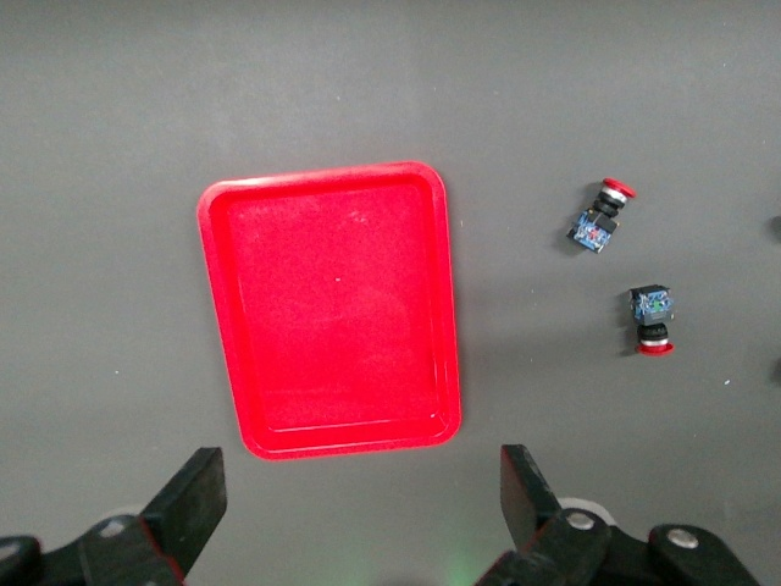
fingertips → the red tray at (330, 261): 39.7 centimetres
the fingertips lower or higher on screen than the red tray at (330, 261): lower
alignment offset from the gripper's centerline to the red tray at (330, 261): left: 6.4 centimetres, up: 7.0 centimetres
